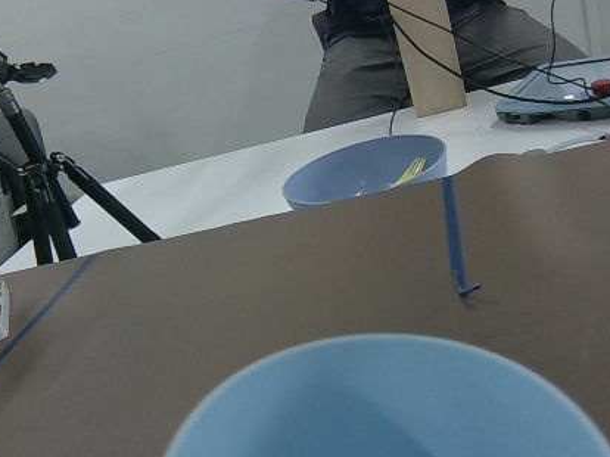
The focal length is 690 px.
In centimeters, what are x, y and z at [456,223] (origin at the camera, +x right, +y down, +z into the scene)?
(12.6, -0.4, 56.6)

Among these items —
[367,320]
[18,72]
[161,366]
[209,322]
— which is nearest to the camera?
[367,320]

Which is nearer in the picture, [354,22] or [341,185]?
[341,185]

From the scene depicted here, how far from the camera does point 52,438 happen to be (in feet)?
1.509

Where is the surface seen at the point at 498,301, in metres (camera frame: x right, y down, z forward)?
(0.127, 0.048, 0.444)

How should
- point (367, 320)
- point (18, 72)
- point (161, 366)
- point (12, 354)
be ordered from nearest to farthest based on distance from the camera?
point (367, 320), point (161, 366), point (12, 354), point (18, 72)

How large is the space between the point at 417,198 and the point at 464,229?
0.307ft

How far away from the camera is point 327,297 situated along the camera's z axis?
521mm

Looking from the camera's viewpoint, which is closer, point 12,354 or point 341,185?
point 12,354

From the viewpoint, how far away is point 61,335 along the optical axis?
60.4cm

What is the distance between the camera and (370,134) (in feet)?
4.090

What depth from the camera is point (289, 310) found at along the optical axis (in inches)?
20.50

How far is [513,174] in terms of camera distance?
0.620 m

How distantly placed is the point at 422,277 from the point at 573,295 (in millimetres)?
114

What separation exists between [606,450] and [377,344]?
0.064 meters

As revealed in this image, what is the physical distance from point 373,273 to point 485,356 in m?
0.356

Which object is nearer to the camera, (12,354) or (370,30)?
(12,354)

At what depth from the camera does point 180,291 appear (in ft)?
2.006

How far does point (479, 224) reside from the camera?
0.551 m

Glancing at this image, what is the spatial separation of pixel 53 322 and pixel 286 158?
69.9cm

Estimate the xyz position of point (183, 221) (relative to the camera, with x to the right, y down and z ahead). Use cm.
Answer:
(-19.6, -1.0, 112.0)

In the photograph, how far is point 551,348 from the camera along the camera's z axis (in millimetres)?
385

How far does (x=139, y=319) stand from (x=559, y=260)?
34.3cm
